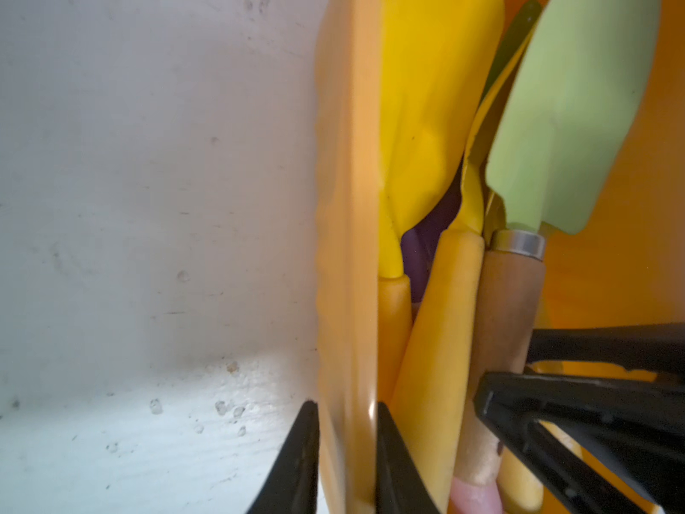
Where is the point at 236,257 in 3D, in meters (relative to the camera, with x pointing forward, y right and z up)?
(0.110, -0.040, 0.000)

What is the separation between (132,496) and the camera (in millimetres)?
108

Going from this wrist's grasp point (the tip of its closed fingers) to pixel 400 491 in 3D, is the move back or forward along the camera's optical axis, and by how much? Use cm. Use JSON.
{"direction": "back", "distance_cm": 3.5}

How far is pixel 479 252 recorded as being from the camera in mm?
116

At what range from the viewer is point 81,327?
96mm

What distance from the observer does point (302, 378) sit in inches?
4.97

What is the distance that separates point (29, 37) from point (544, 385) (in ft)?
0.63

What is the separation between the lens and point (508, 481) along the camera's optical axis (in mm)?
117

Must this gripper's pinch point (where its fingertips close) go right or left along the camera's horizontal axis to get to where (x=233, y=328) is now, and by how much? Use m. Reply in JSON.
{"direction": "left", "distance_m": 0.045}

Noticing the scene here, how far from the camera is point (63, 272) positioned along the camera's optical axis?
0.09 meters

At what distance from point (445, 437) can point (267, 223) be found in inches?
3.97

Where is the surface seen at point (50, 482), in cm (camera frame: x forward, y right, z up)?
(9.8, -9.6, -7.0)

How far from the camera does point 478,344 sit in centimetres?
12.2

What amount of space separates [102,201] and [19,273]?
0.03 m

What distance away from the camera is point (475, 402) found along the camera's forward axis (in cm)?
11.7

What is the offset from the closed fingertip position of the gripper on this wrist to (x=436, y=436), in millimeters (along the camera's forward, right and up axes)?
(10, 32, -12)

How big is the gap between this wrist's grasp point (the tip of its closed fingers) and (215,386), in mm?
55

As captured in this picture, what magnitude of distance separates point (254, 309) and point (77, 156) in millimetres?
72

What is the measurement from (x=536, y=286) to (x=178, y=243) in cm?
14.1

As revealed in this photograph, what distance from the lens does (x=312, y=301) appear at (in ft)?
0.40

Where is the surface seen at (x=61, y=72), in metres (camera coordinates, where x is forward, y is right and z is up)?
(0.087, -0.083, 0.051)

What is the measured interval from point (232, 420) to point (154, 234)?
0.07 meters
